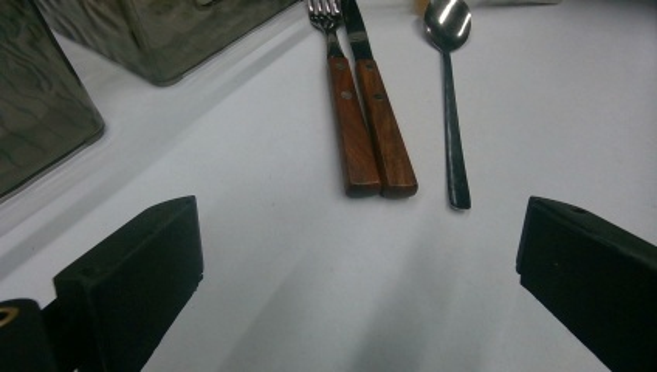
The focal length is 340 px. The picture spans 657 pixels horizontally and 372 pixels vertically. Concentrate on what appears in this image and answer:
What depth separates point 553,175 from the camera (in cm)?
17.7

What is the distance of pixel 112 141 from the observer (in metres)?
0.166

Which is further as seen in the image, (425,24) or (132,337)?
(425,24)

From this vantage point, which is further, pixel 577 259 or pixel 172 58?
pixel 172 58

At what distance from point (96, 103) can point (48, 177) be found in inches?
1.98

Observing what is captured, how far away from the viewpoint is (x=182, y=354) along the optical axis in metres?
0.115

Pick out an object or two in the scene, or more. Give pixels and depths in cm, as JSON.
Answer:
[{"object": "spoon", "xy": [450, 93], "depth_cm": 20.7}, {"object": "fork", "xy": [347, 117], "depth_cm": 17.3}]

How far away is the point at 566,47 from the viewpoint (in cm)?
25.4

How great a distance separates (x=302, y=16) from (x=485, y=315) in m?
0.226

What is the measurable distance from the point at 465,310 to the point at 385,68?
154 mm

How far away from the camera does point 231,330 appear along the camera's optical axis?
0.394 feet

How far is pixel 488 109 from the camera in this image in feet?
0.669

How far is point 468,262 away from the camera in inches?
5.65

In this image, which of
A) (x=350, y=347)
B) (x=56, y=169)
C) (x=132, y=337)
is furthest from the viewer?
(x=56, y=169)

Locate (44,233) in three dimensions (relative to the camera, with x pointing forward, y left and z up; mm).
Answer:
(135, 116, -19)

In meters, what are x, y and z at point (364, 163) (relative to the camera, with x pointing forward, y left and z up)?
(0.156, -0.017, 0.010)

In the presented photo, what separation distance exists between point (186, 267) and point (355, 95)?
13.4cm

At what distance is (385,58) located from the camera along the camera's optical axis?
225 millimetres
